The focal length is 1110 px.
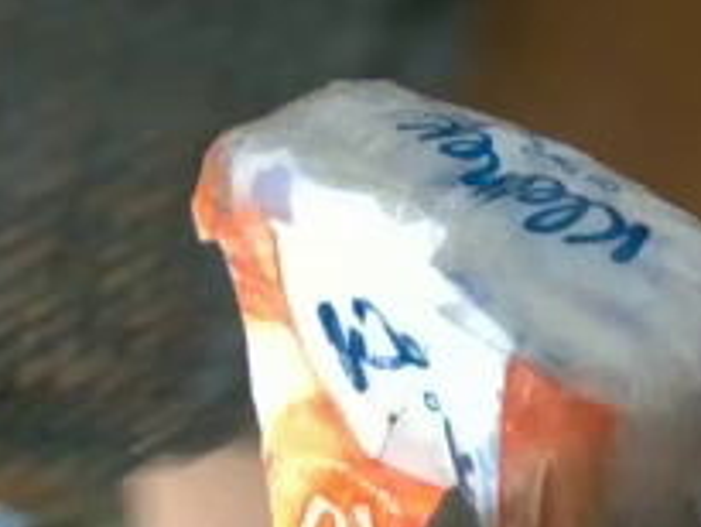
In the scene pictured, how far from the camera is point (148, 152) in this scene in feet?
1.800

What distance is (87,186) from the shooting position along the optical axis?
0.549 m

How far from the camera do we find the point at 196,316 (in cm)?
61.6

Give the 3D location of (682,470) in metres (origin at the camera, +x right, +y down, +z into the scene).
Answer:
(0.023, 0.014, 0.075)

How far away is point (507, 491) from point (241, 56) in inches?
18.61

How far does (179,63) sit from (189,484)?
39.3 centimetres

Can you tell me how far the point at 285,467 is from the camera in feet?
0.421

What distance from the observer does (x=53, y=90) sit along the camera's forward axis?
517mm

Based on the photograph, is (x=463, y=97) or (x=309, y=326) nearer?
(x=309, y=326)

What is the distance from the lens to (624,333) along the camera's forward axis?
0.079 m

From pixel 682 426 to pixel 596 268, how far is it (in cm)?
1.6

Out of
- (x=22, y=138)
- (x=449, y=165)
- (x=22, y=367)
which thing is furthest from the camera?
(x=22, y=367)

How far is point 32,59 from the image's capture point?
1.656 feet

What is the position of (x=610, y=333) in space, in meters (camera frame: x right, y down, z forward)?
(0.019, 0.005, 0.079)

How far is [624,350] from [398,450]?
32 millimetres

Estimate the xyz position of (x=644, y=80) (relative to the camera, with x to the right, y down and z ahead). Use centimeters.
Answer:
(10.7, -6.6, 39.1)

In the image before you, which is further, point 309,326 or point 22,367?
point 22,367

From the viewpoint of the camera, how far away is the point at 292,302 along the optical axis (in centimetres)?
11.9

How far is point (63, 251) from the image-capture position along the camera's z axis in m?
0.567

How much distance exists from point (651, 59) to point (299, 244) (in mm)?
307

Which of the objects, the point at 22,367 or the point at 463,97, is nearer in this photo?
the point at 463,97

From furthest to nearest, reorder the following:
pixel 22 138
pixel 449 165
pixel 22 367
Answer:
pixel 22 367, pixel 22 138, pixel 449 165

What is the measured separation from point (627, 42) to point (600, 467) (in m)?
0.358
